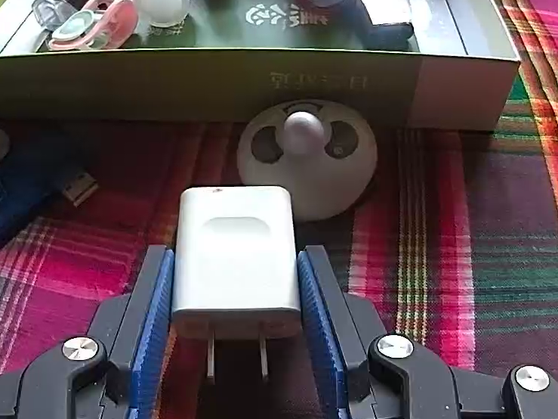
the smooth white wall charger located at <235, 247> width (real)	3.1 centimetres
